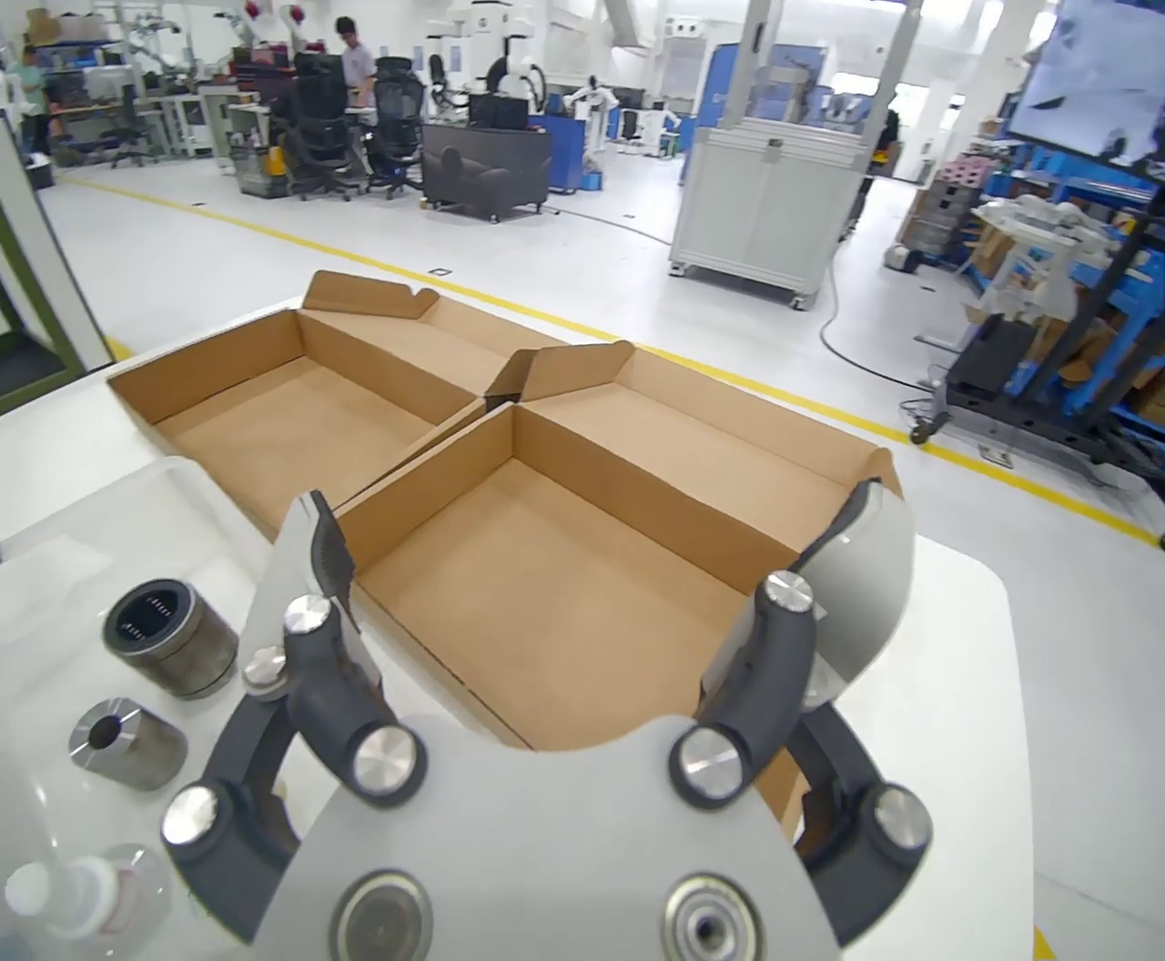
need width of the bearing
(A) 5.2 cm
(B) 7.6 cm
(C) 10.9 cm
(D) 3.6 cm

(A) 5.2 cm

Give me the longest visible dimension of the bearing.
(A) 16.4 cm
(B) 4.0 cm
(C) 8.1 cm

(C) 8.1 cm

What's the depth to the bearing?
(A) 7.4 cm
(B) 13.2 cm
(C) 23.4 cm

(C) 23.4 cm

